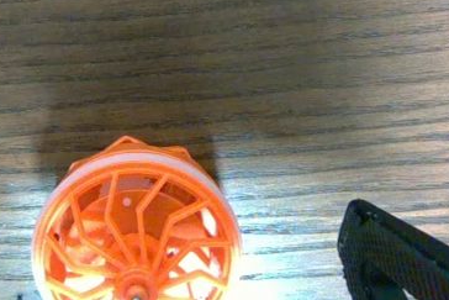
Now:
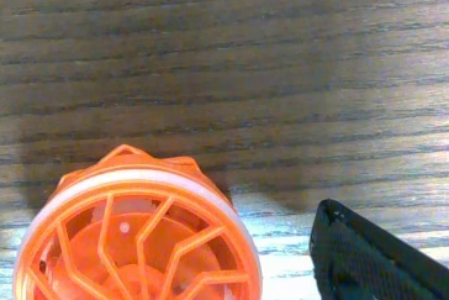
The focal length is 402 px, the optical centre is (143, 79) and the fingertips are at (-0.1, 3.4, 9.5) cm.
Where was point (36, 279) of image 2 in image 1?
[52, 245]
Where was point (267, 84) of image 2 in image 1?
[248, 84]
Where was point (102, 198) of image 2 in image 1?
[108, 176]
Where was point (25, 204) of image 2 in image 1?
[40, 188]
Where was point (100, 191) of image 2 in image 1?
[106, 171]
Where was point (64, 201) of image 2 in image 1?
[75, 180]
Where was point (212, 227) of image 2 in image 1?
[200, 201]
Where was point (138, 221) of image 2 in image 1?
[138, 196]
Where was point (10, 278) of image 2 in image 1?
[26, 252]
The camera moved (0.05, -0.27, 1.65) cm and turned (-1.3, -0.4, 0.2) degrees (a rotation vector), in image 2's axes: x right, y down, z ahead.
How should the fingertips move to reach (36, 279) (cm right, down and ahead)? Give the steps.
Match in image 1: (52, 245)
Lens distortion: small
Corrected for the turn = (52, 245) rotated by (1.3, 0.4, -0.2) degrees = (56, 234)
Parallax in y = 234 - 279 = -45 px
Pixels from centre = 234 - 79 = 155 px
Depth = (focal length * move down - pixels from centre * move ahead) / parallax = (402 * (-0.27) - 155 * 1.65) / (-45) = (-108.54 - 255.75) / (-45) = -364.29 / (-45) = 8.1 cm
Right of the camera = (x - centre x) * depth / focal length = (36 - 143) * 8.1 / 402 = -2.2 cm
Down from the camera = (y - centre y) * depth / focal length = (279 - 79) * 8.1 / 402 = 4.0 cm
From the fingertips = (right, down, depth) - fingertips = (-2.2, 4.0, 8.1) - (-0.1, 3.4, 9.5) = (-2.1, 0.6, -1.4) cm
Would the fingertips close on that exact spot? maybe
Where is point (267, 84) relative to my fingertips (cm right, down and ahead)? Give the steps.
Match in image 1: (248, 84)
Lens distortion: small
Corrected for the turn = (248, 84) rotated by (1.3, 0.4, -0.2) degrees = (251, 75)
Parallax in x = 251 - 267 = -16 px
Pixels from centre = 251 - 143 = 108 px
Depth = (focal length * move right - pixels from centre * move ahead) / parallax = (402 * 0.05 - 108 * 1.65) / (-16) = (20.1 - 178.2) / (-16) = -158.1 / (-16) = 9.9 cm
Right of the camera = (x - centre x) * depth / focal length = (267 - 143) * 9.9 / 402 = 3.1 cm
Down from the camera = (y - centre y) * depth / focal length = (84 - 79) * 9.9 / 402 = 0.1 cm
From the fingertips = (right, down, depth) - fingertips = (3.1, 0.1, 9.9) - (-0.1, 3.4, 9.5) = (3.2, -3.3, 0.4) cm
Would the fingertips close on that exact spot? no
